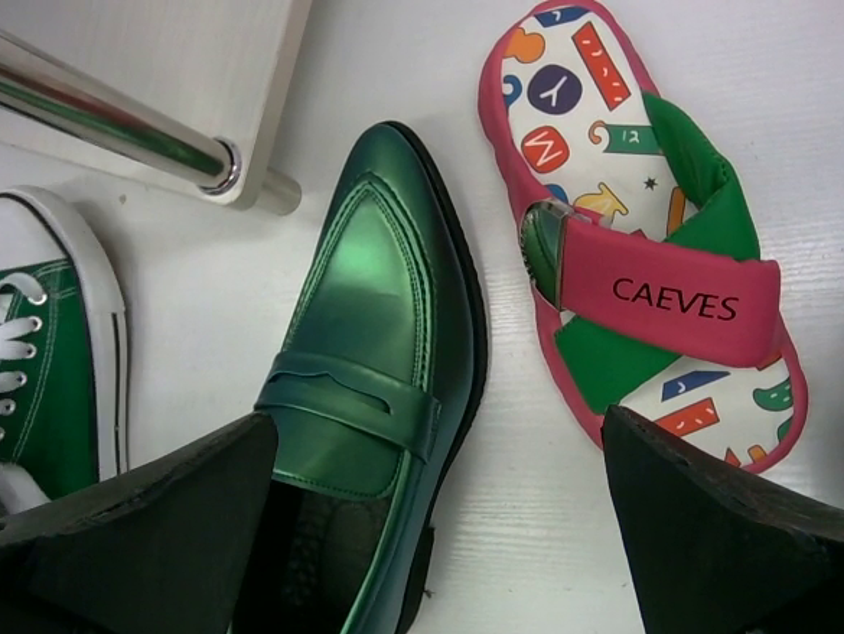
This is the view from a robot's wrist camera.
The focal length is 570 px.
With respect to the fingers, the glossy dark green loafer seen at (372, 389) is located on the left.
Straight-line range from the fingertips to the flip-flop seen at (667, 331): 11.9 cm.
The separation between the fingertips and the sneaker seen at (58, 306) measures 32.6 cm.
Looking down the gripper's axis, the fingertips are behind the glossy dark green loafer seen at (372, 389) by 8.1 cm.
